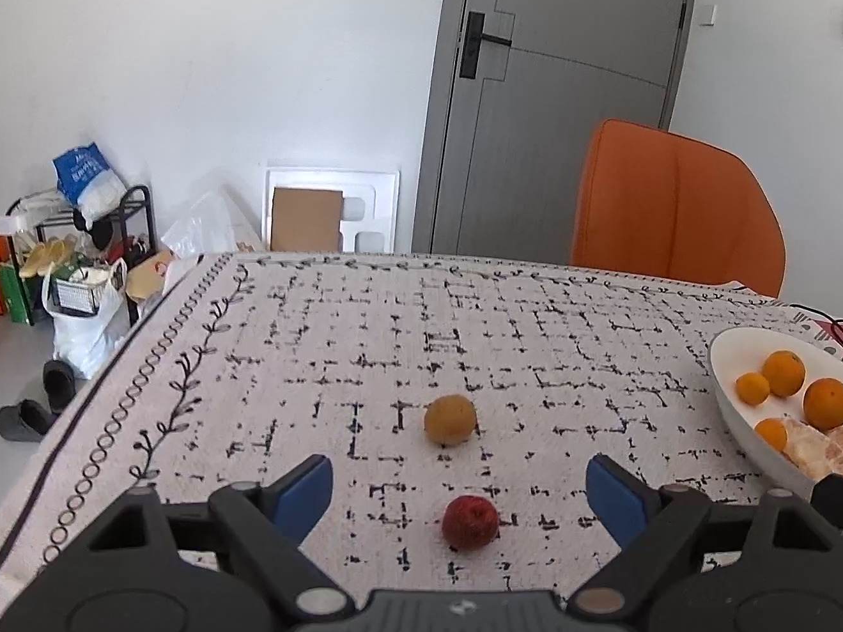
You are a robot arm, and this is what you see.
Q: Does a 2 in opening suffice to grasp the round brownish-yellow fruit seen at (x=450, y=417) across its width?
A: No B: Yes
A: B
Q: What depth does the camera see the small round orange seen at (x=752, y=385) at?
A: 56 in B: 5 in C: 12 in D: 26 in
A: C
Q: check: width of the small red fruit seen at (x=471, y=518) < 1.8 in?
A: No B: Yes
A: B
